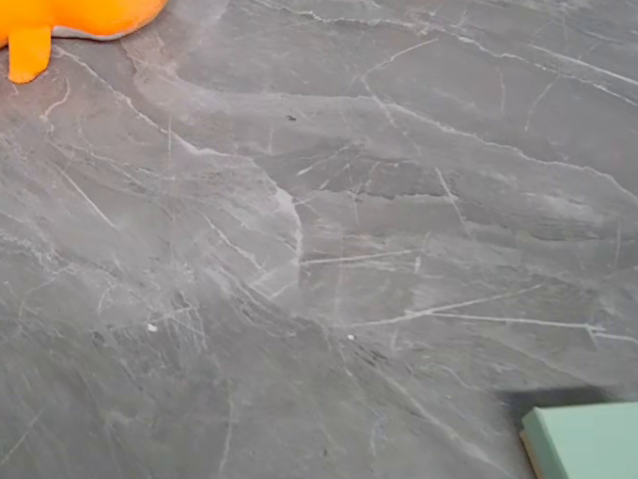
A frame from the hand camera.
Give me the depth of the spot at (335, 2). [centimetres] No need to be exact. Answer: Its depth is about 51 centimetres.
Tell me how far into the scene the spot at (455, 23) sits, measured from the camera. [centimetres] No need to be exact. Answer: It's about 51 centimetres away.
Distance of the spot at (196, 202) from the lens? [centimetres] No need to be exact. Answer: Maybe 39 centimetres.
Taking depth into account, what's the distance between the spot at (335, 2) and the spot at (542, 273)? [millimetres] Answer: I'd say 240 millimetres.
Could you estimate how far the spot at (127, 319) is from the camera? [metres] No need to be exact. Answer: 0.35 metres.
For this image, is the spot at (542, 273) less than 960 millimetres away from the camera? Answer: yes
